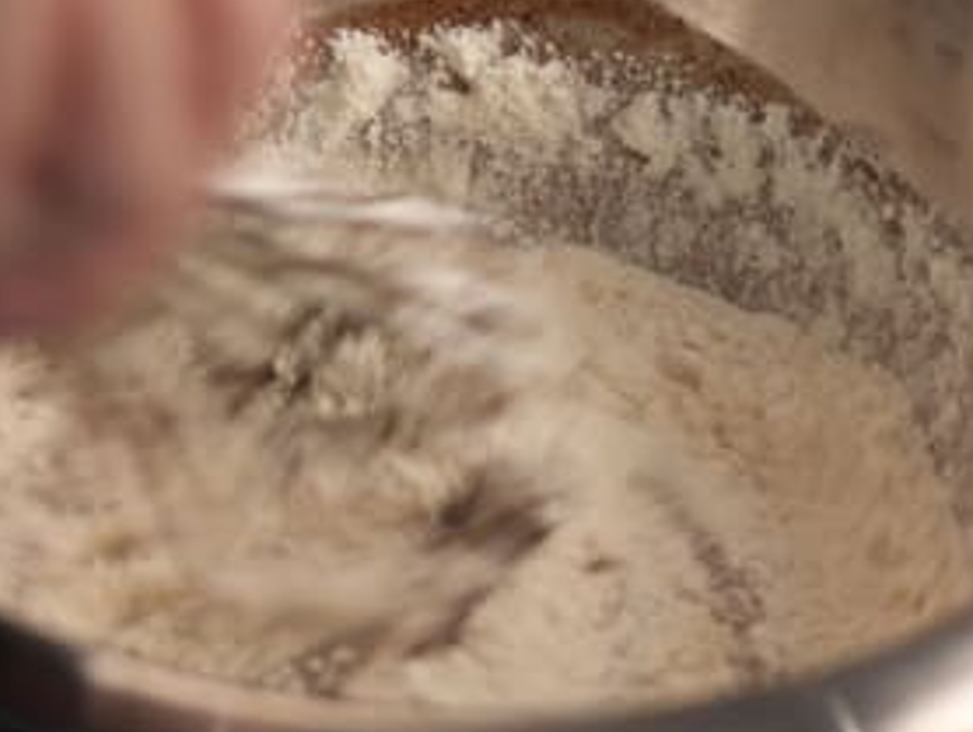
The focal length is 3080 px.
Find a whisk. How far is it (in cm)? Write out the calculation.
Position in the image: (302, 429)
Opposite edges: (295, 173), (421, 646)
Apparent span = √((421 − 295)² + (646 − 173)²) = 489 px
True span ≈ 7.0 cm
Depth = focal length × true span ÷ apparent span = 3080 × 7.0 ÷ 489 = 44.1 cm
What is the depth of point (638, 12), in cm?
48.3
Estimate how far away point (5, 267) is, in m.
0.297
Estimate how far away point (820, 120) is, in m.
0.473
